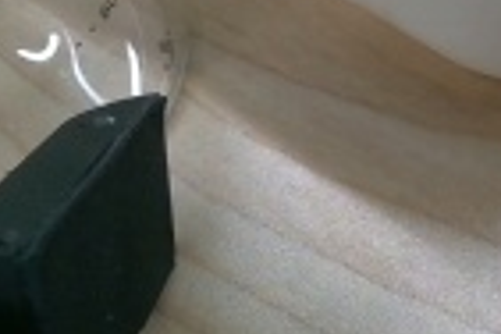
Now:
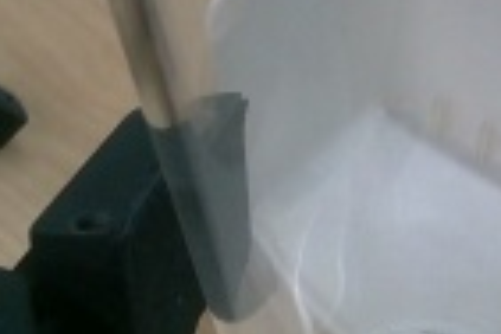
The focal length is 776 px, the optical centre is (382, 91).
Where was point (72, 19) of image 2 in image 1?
out of view
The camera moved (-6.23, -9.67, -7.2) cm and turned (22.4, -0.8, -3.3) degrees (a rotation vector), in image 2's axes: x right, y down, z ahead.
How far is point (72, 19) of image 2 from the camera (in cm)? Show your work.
In image 1: out of view, so can't triangulate
Depth ≈ 40.5 cm
